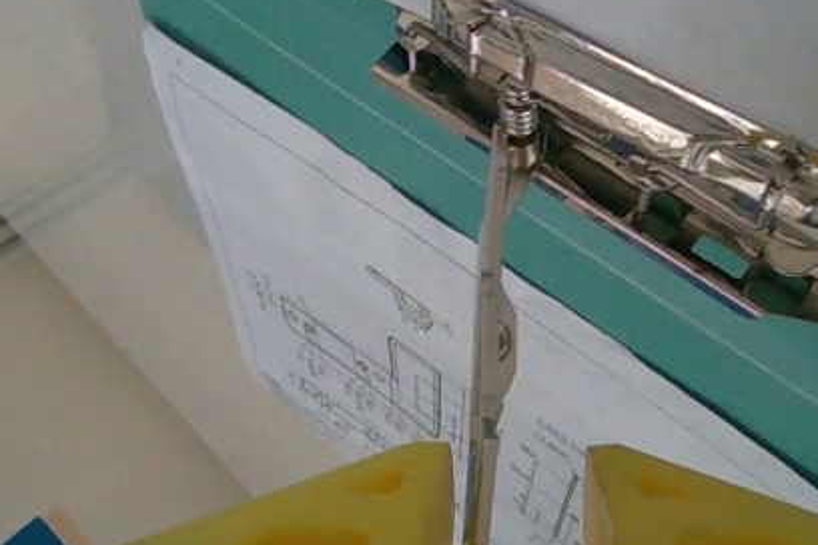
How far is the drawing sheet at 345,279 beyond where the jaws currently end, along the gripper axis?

roughly 13.6 cm

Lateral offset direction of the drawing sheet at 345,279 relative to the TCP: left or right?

left

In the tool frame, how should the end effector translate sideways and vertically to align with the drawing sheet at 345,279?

left: 5.3 cm, down: 5.9 cm

